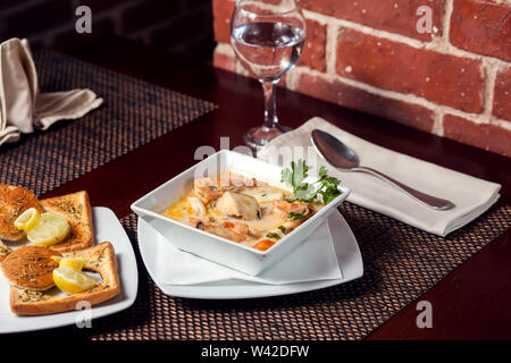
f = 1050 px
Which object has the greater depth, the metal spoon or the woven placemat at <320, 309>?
the metal spoon
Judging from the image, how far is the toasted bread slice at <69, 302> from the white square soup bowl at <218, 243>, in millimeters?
141 millimeters
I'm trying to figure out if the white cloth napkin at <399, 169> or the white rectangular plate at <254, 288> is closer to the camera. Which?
the white rectangular plate
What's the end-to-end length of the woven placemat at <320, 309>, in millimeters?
400 millimeters
